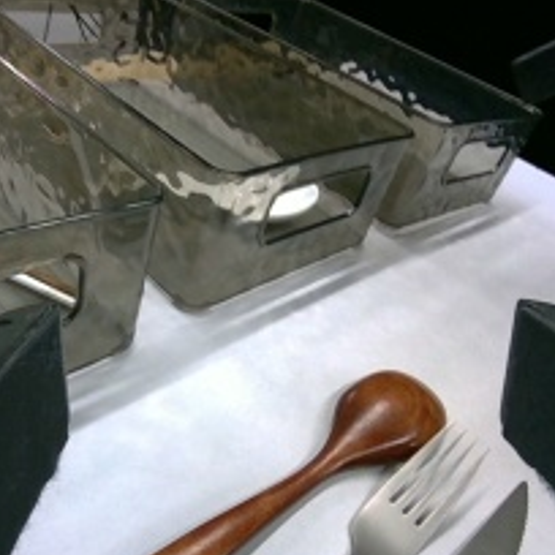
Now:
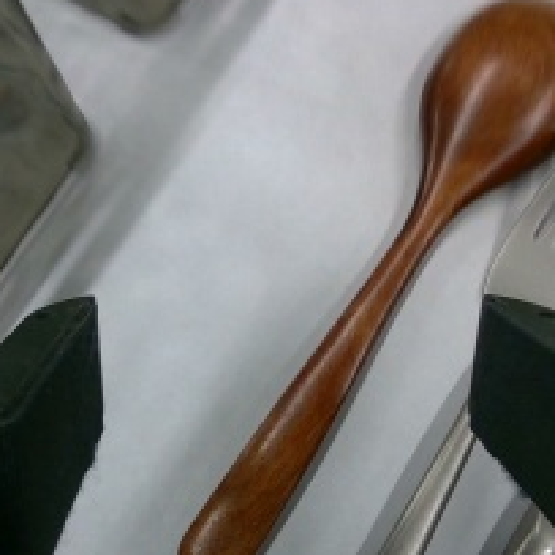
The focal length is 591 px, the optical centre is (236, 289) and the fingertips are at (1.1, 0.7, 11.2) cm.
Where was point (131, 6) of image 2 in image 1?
[185, 294]
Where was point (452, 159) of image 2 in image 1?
[349, 435]
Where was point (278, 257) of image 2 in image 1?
[223, 454]
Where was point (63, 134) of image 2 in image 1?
[114, 335]
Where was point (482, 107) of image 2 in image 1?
[375, 416]
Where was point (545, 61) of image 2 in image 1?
[412, 403]
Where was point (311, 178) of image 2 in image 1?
[259, 420]
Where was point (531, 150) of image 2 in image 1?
[398, 449]
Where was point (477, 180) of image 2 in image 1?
[362, 453]
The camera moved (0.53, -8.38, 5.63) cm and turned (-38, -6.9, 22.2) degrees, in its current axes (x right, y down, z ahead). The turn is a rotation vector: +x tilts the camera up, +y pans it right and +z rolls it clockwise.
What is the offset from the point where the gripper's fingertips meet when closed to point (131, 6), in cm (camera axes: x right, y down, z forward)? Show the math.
In image 1: (185, 294)
Lens distortion: small
With the camera's turn undone = (185, 294) rotated by (38, 6.9, -22.2) degrees = (170, -140)
Disparity in y = -140 − 6 = -146 px
Pixels from centre = -140 − 289 = -429 px
Depth = (focal length × move down − pixels from centre × move ahead) ÷ disparity = (591 × (-8.38) − (-429) × 5.63) ÷ (-146) = (-4952.58 − (-2415.27)) ÷ (-146) = -2537.31 ÷ (-146) = 17.4 cm
Right of the camera = (x − centre x) × depth ÷ focal length = (131 − 236) × 17.4 ÷ 591 = -3.1 cm
Down from the camera = (y − centre y) × depth ÷ focal length = (6 − 289) × 17.4 ÷ 591 = -8.3 cm
Offset = (right, down, depth) − fingertips = (-3.1, -8.3, 17.4) − (1.1, 0.7, 11.2) = (-4.2, -9.0, 6.2) cm
Between the fingers? no
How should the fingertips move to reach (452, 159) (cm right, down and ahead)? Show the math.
In image 1: (349, 435)
Lens distortion: small
With the camera's turn undone = (349, 435) rotated by (38, 6.9, -22.2) degrees = (409, -48)
Disparity in y = -48 − 159 = -207 px
Pixels from centre = -48 − 289 = -337 px
Depth = (focal length × move down − pixels from centre × move ahead) ÷ disparity = (591 × (-8.38) − (-337) × 5.63) ÷ (-207) = (-4952.58 − (-1897.31)) ÷ (-207) = -3055.27 ÷ (-207) = 14.8 cm
Right of the camera = (x − centre x) × depth ÷ focal length = (452 − 236) × 14.8 ÷ 591 = 5.4 cm
Down from the camera = (y − centre y) × depth ÷ focal length = (159 − 289) × 14.8 ÷ 591 = -3.3 cm
Offset = (right, down, depth) − fingertips = (5.4, -3.3, 14.8) − (1.1, 0.7, 11.2) = (4.3, -4.0, 3.6) cm
Between the fingers? no
